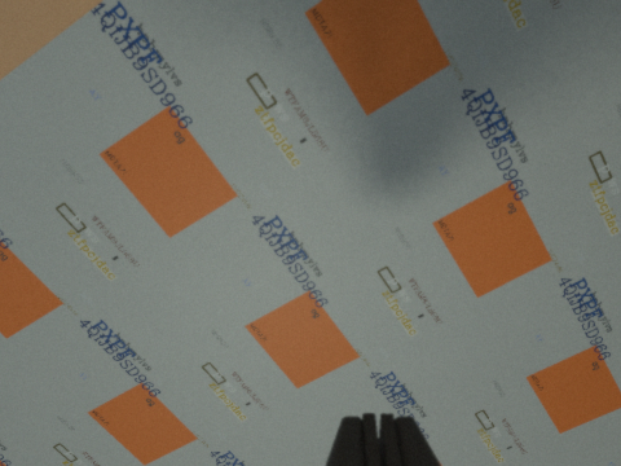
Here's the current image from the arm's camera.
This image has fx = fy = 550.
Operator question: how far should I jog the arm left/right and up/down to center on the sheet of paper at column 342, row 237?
0.4 centimeters to the left, then 1.2 centimeters up
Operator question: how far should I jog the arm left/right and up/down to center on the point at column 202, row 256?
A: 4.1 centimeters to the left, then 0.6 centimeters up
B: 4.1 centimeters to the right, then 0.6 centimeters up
A
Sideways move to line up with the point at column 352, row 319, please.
0.1 centimeters to the left
